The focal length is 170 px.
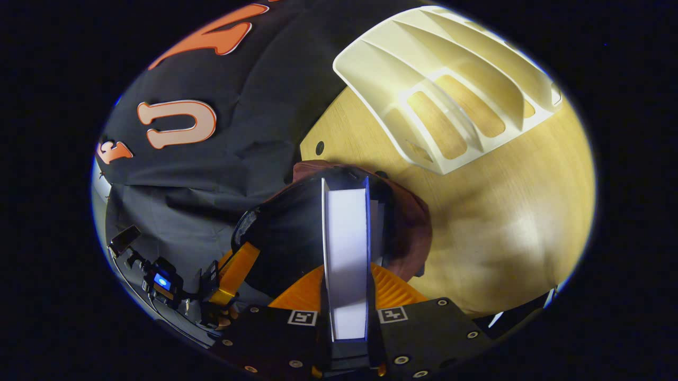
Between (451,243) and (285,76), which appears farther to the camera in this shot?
(285,76)

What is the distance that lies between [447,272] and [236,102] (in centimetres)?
64.6

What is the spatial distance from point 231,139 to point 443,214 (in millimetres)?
686

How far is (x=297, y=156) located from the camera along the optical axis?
0.740 metres

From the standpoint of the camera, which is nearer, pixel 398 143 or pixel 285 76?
pixel 398 143

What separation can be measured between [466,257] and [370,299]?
21.2 cm

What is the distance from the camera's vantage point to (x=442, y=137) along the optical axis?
0.236m

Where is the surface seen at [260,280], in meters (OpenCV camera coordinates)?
(-0.124, 0.150, 0.213)

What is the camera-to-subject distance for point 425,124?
25.9 cm

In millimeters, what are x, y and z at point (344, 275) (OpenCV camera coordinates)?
(3, 71, 120)

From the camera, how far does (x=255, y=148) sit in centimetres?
63.4

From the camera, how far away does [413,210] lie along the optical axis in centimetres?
24.3

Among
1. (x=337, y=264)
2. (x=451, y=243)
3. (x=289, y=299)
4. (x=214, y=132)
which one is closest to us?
(x=289, y=299)

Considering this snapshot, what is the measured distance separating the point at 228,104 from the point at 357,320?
0.564 meters

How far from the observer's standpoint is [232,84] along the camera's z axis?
0.284 meters

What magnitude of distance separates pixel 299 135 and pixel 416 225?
23.86 inches

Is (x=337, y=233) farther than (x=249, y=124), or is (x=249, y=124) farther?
(x=249, y=124)

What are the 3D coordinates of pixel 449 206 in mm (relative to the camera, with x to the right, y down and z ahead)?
(174, 21, 231)

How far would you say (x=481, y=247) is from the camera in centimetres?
17.8

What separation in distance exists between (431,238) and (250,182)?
0.731 metres

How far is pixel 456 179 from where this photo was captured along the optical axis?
22.3 cm

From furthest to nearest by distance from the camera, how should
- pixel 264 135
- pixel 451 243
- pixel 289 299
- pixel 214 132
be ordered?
1. pixel 264 135
2. pixel 214 132
3. pixel 451 243
4. pixel 289 299

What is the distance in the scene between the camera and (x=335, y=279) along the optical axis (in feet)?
0.390
